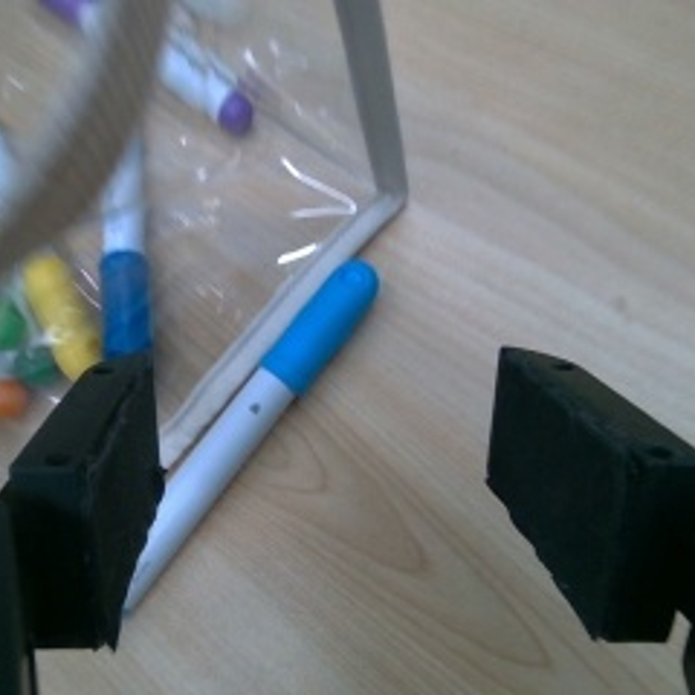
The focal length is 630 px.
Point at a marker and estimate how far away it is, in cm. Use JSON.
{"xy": [319, 328], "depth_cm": 19.5}
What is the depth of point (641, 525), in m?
0.070
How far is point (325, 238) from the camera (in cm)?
22.1
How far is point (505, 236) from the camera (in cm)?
21.1
